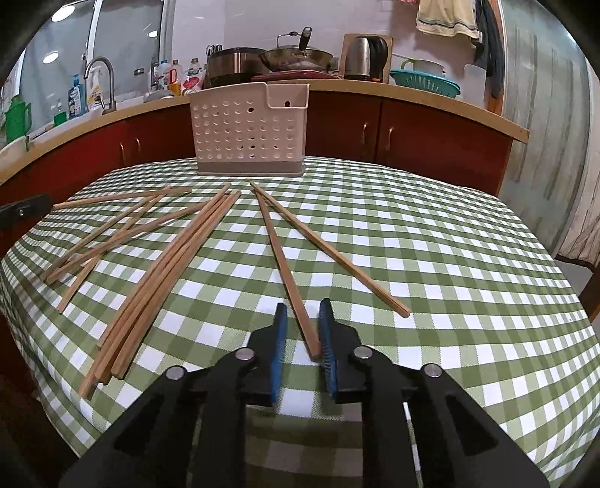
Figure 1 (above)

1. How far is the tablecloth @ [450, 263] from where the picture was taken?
7.0 inches.
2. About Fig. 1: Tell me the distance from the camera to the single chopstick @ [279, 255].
7.0 inches.
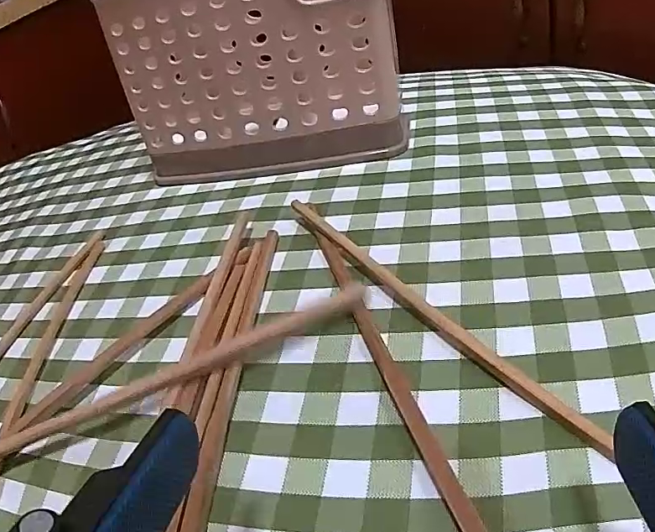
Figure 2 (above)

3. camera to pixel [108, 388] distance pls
8.5 inches.
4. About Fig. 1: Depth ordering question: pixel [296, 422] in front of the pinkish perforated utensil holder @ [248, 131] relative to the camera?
Yes.
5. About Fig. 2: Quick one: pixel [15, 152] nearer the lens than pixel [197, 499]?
No.
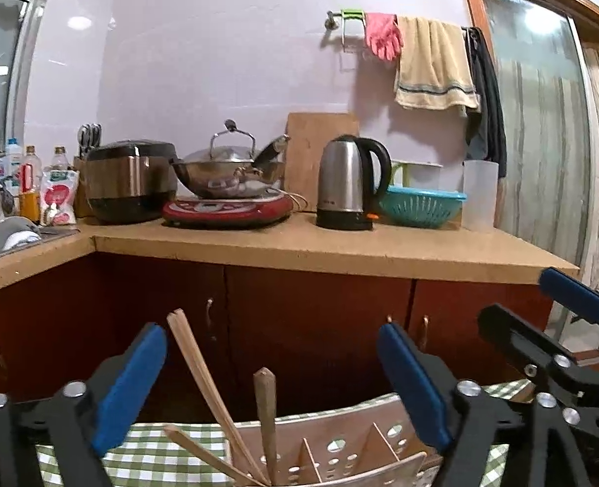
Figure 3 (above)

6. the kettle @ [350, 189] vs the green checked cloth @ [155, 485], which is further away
The kettle.
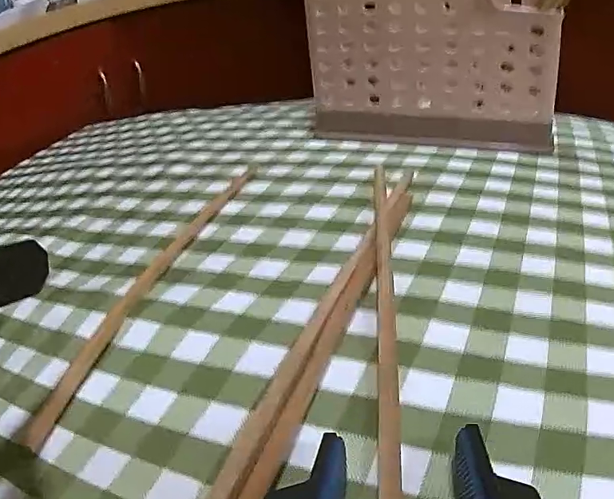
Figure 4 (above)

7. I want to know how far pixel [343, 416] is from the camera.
5.5 inches.
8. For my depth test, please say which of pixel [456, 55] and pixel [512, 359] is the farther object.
Pixel [456, 55].
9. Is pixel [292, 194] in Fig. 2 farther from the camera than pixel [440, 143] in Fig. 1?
No.
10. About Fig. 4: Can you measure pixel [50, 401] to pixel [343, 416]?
4.4 inches.
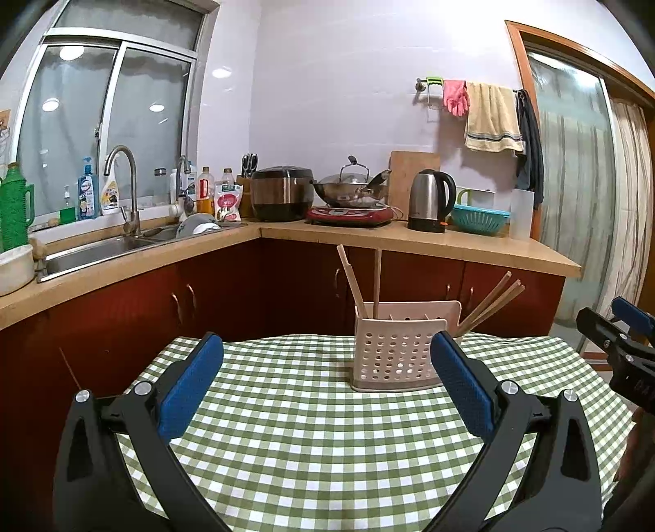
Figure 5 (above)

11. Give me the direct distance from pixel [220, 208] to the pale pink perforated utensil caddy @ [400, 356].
40.6 inches.
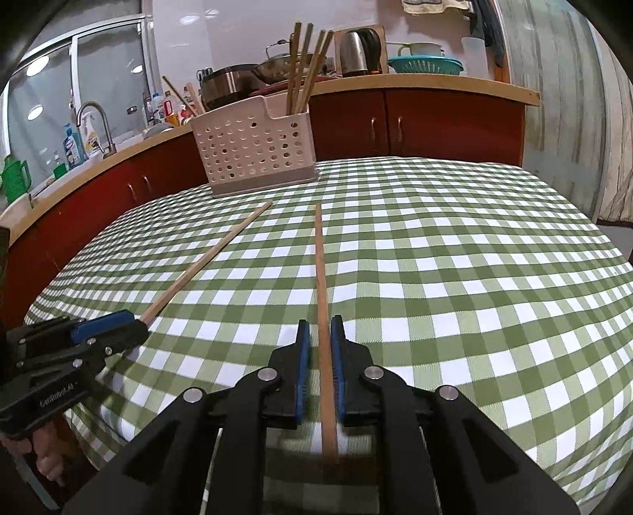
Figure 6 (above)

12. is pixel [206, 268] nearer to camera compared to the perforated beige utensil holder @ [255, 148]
Yes.
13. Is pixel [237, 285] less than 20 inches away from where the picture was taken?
Yes.
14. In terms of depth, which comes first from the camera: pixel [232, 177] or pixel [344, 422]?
Pixel [344, 422].
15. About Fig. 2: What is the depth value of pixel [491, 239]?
9.3 inches.
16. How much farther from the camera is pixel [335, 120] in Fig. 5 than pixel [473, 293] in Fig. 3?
29.1 inches.
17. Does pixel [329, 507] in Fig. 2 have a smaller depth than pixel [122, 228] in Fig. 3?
Yes.
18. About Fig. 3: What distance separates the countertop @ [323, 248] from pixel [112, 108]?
49.4 inches.
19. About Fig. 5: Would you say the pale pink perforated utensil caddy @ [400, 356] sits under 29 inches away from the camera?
Yes.
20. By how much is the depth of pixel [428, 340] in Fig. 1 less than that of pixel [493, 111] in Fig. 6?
10.1 inches.
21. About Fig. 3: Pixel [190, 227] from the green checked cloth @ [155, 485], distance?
23.1 inches.
